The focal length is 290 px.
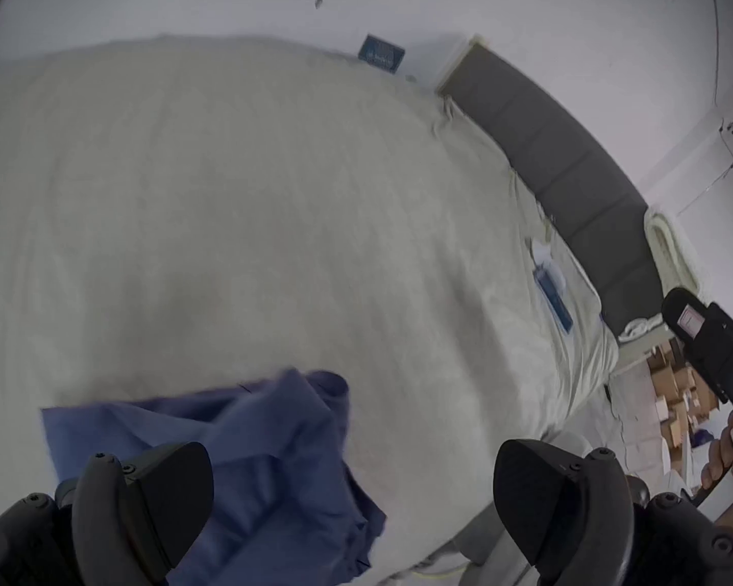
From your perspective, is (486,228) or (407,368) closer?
(407,368)

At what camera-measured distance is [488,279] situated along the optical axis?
460 mm

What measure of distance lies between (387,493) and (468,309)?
0.269m

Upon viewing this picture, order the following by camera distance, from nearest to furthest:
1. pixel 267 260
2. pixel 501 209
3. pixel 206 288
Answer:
pixel 206 288, pixel 267 260, pixel 501 209

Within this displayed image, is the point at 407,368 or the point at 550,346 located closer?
the point at 407,368

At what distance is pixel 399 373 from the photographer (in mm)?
298

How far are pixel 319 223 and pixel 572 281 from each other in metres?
0.646

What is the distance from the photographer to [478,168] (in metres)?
0.684

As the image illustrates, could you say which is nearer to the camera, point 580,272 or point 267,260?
point 267,260

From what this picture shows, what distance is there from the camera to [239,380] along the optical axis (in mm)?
216

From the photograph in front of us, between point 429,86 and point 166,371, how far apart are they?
1.368 metres

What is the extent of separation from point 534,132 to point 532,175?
0.471 feet

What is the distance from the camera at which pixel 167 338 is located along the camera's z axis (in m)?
0.199

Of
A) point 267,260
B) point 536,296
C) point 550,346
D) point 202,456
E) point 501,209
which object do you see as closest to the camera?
point 202,456

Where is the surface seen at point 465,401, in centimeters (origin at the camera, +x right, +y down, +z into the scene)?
(12.1, 13.0, 32.3)

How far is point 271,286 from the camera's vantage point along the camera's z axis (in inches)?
10.62

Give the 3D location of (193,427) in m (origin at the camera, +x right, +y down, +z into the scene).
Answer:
(-0.117, 0.091, 0.159)

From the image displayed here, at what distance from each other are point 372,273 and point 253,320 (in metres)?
0.153

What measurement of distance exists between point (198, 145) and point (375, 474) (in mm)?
433

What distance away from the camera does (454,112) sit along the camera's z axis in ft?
2.736

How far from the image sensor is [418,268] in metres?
0.388

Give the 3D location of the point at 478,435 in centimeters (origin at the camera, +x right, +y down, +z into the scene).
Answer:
(13.8, 17.2, 30.9)

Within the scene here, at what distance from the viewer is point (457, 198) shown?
1.764 ft
